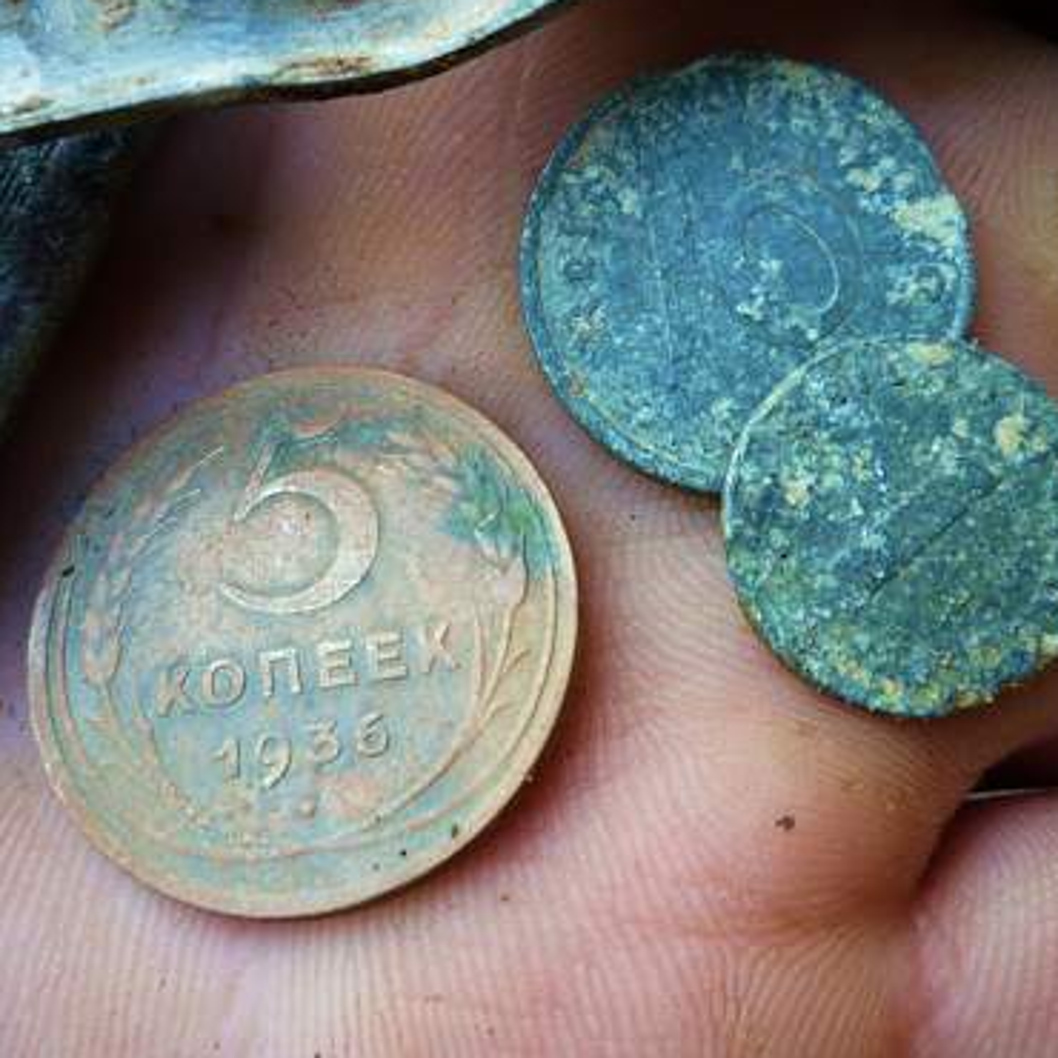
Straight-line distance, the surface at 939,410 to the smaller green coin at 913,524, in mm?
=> 5 mm
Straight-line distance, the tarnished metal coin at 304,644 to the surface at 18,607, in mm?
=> 15 mm
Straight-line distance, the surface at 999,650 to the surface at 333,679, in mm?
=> 29 mm
